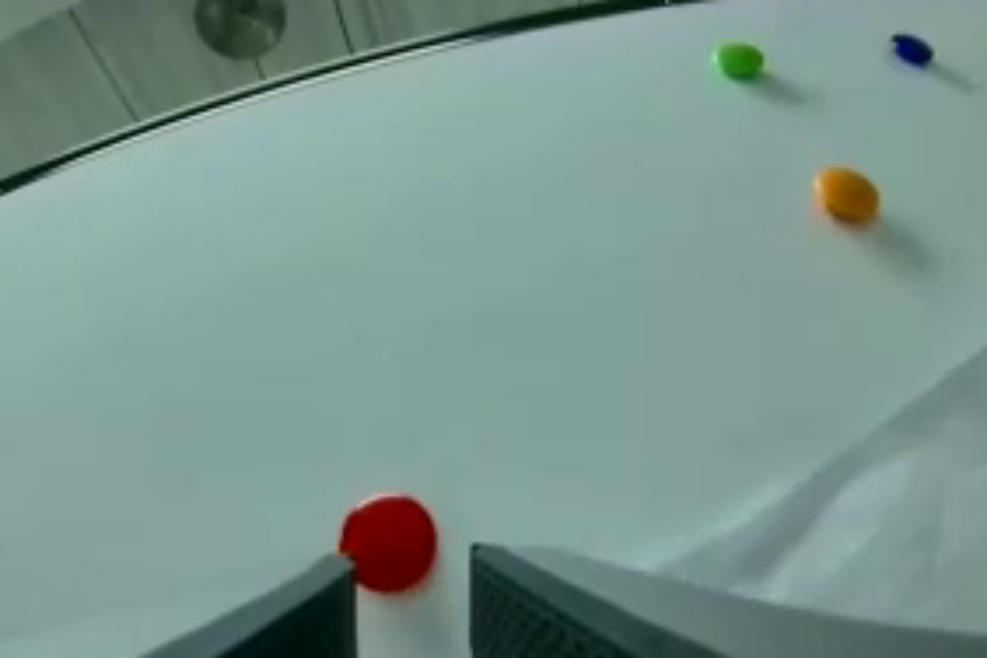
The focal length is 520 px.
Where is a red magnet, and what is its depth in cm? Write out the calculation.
Pixel: (390, 540)
Endpoints: (386, 495), (386, 593)
Size in the image = 593 − 495 = 98 px
Real size ≈ 2.9 cm
Distance = focal length × real size / size in the image = 520 × 2.9 / 98 = 15.4 cm
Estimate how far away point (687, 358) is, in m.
0.17
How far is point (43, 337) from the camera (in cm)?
23.9
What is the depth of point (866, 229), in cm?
18.5
